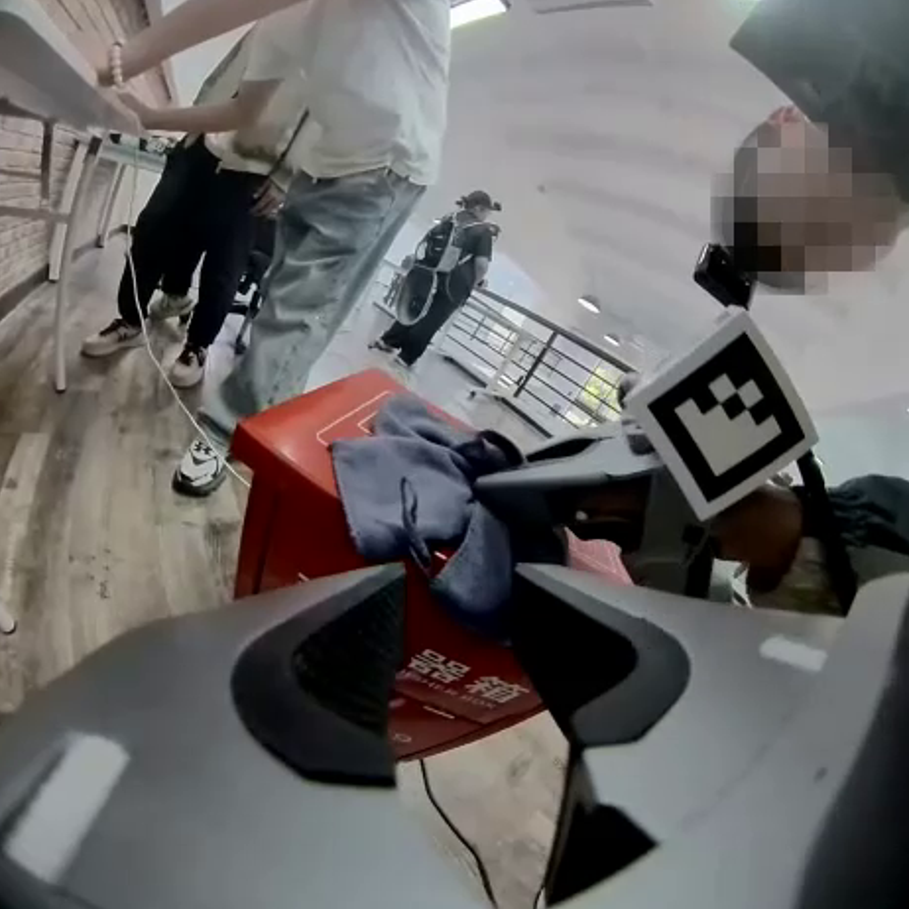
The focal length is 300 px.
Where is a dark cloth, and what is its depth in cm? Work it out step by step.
Position in the image: (404, 479)
Opposite edges: (411, 557), (493, 432)
Span in the image = sqrt((493 - 411)^2 + (557 - 432)^2) = 149 px
Real span: about 10.2 cm
Depth = focal length * real span / span in the image = 300 * 10.2 / 149 = 20.5 cm
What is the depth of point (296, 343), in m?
0.644
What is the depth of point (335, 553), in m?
0.190
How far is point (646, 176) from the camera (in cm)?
264.1
